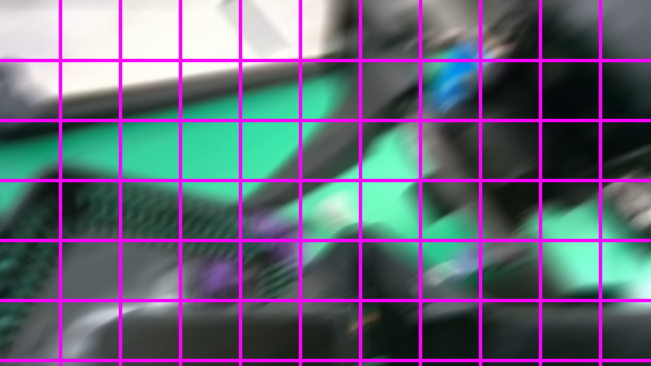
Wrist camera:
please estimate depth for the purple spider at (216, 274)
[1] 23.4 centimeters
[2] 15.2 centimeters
1
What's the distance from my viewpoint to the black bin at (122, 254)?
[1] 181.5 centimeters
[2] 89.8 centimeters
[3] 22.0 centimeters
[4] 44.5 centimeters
3
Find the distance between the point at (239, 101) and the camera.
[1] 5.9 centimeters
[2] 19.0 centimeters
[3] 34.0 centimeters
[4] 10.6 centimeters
3
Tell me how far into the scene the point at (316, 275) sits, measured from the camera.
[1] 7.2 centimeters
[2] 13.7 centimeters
1
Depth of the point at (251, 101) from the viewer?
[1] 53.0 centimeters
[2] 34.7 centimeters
2
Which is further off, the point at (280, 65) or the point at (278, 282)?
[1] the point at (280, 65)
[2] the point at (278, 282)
1
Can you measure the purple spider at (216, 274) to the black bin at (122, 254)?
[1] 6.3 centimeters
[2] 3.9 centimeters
1
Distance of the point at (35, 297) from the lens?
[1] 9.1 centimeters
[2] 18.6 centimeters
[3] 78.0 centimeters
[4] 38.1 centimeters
2
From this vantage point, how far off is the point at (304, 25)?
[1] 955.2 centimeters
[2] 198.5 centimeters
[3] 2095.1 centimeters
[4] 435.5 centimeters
2
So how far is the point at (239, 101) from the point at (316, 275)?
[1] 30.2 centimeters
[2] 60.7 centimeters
1
